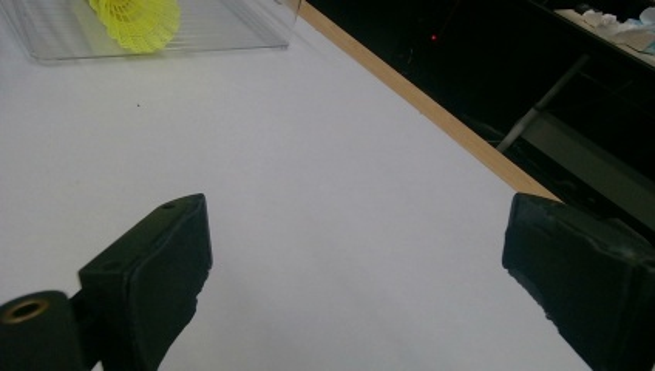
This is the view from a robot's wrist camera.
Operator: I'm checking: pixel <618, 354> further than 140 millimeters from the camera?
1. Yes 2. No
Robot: 2
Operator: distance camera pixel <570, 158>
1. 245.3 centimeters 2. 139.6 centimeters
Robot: 2
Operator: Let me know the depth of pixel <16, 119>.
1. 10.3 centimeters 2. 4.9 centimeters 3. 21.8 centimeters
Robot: 3
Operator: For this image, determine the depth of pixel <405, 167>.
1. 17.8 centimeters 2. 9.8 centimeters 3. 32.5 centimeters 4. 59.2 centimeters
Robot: 3
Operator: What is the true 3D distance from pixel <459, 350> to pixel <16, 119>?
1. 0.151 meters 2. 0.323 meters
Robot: 2
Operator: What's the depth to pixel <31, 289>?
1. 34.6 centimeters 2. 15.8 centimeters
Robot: 2
